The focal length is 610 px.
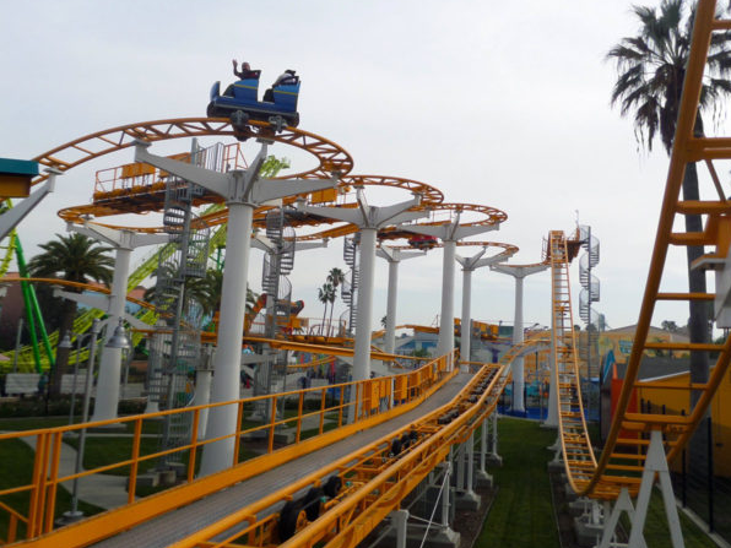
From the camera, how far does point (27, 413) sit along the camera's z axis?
3192 cm

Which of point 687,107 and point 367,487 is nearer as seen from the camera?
point 687,107

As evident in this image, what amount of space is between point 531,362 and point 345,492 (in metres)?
65.3

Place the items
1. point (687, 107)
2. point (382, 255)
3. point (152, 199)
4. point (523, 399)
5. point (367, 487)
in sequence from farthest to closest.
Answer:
point (523, 399)
point (382, 255)
point (152, 199)
point (367, 487)
point (687, 107)

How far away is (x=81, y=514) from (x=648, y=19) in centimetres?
2267

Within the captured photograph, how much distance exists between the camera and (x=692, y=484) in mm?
19259

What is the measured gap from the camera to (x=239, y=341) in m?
16.7

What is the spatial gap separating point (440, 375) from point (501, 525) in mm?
8852

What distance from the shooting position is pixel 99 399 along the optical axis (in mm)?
28923

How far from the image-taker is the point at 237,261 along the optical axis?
16.7m

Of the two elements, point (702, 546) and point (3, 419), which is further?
point (3, 419)

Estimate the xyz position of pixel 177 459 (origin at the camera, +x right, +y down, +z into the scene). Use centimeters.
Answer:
(-672, 661, 2162)

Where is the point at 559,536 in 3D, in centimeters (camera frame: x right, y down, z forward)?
(493, 665, 1516)

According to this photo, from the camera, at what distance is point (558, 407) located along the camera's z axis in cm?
1731

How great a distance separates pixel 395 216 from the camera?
24.1 m

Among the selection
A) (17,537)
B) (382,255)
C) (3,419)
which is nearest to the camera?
(17,537)

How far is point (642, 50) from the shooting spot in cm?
2135

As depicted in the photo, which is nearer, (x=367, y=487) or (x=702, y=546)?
(x=367, y=487)

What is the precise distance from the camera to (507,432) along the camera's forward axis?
118 ft

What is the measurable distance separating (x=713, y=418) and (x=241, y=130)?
63.5ft

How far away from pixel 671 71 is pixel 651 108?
1408 mm

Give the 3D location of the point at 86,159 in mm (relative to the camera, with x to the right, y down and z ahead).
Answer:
(-7524, -3073, 16550)

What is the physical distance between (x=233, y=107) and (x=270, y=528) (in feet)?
38.5
